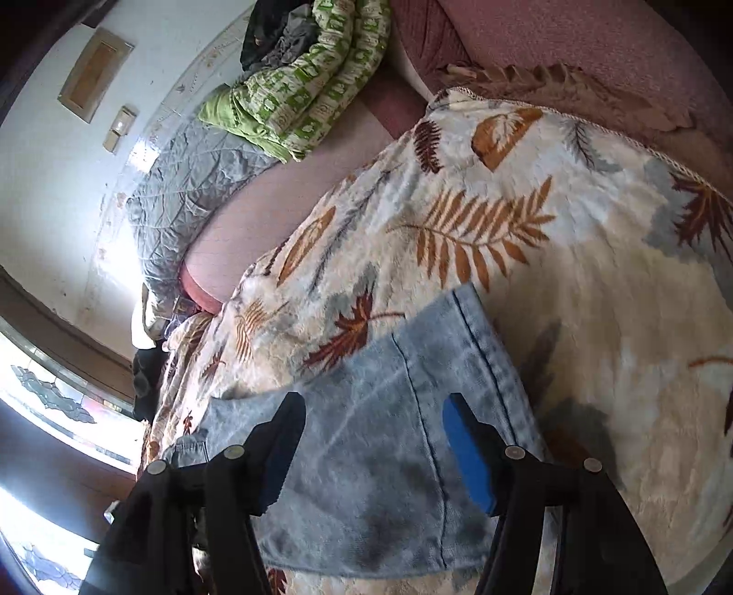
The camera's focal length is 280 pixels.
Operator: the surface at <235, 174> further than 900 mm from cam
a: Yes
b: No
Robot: b: No
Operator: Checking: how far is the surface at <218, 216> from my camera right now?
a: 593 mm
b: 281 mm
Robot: a: 593 mm
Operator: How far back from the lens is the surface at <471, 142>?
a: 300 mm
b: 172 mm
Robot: a: 300 mm
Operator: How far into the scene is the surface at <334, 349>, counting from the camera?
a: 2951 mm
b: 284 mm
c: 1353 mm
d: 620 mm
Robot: b: 284 mm
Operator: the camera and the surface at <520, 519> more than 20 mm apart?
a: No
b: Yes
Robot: b: Yes
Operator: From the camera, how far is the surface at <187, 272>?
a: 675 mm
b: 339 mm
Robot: a: 675 mm
